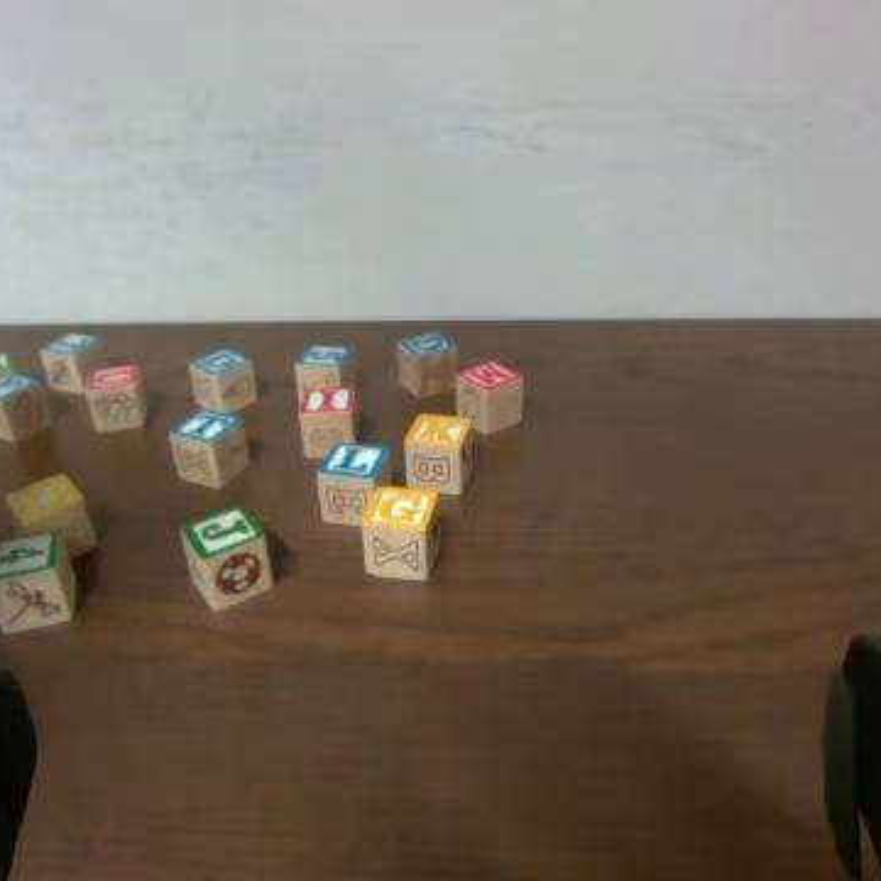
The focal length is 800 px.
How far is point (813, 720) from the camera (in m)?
0.287
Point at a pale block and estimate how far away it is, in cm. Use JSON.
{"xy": [221, 539], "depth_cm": 34.5}
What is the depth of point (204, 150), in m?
0.570
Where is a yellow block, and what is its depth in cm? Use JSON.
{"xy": [402, 510], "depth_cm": 35.7}
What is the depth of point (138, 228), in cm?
60.5
